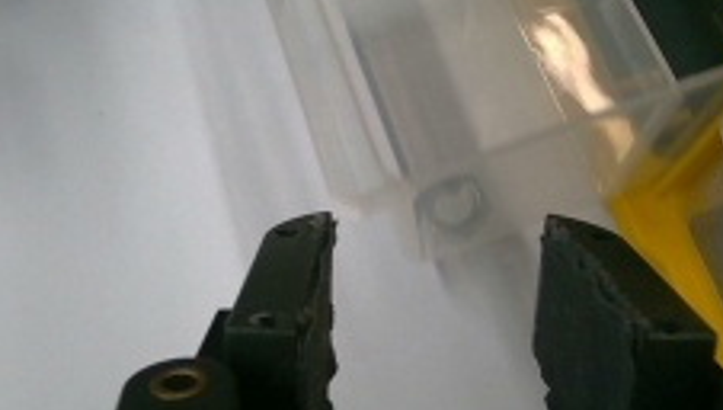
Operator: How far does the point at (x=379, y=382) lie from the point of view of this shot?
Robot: 23.4 centimeters
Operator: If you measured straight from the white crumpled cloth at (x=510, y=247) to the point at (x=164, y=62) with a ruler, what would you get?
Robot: no white crumpled cloth visible
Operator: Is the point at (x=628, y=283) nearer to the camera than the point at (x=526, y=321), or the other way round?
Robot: the point at (x=628, y=283)
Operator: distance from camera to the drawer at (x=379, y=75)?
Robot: 27.4 centimeters
